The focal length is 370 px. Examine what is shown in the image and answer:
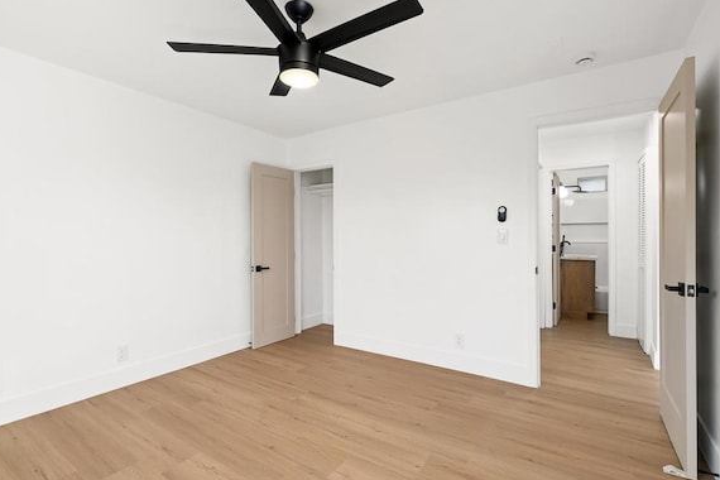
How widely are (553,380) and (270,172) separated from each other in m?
3.63

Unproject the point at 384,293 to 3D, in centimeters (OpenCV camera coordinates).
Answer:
(26, 59, 409)

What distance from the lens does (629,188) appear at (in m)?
4.77

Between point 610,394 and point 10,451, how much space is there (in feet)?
13.9

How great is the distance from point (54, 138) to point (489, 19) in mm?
3189

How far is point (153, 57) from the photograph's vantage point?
8.72ft

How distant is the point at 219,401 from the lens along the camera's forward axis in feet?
9.45

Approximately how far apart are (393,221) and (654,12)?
8.19ft

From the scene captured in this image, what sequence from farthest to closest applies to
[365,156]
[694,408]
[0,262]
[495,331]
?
1. [365,156]
2. [495,331]
3. [0,262]
4. [694,408]

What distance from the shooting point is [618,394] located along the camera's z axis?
3.05 metres

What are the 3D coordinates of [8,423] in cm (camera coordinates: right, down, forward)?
(-244, 127, 245)

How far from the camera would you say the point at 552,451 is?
2240mm

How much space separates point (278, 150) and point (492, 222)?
2784 millimetres

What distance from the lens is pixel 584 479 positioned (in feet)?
6.50

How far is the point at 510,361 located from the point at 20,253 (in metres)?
3.98

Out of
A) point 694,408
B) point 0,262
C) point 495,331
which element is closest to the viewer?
point 694,408

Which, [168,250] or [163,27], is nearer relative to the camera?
[163,27]

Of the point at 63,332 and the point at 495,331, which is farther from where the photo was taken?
the point at 495,331

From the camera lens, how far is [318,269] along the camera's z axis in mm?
5492

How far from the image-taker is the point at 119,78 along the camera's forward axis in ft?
9.84

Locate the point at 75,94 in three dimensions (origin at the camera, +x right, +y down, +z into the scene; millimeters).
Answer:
(-2246, -1148, 2849)

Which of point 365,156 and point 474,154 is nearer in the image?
point 474,154

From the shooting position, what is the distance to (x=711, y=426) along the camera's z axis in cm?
208
